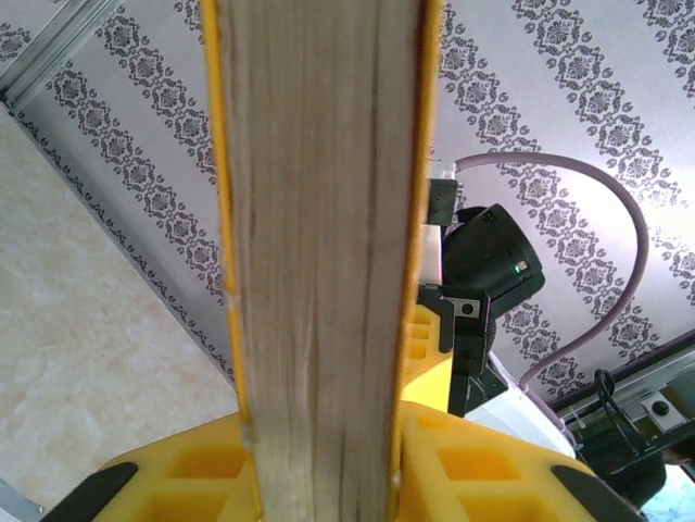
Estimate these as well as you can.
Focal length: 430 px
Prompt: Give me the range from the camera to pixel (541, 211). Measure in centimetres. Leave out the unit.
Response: 69.1

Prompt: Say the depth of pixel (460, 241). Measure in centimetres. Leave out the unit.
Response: 28.9

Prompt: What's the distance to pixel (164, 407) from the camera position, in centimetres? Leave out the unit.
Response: 60.2

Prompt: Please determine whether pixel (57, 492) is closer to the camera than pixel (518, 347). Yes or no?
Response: Yes

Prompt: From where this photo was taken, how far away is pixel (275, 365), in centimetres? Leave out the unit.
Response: 5.9

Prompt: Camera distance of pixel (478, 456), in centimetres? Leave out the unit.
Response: 7.2

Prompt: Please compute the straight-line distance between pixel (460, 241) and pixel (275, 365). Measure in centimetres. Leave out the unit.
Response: 24.9

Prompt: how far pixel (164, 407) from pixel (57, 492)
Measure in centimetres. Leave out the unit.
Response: 18.2

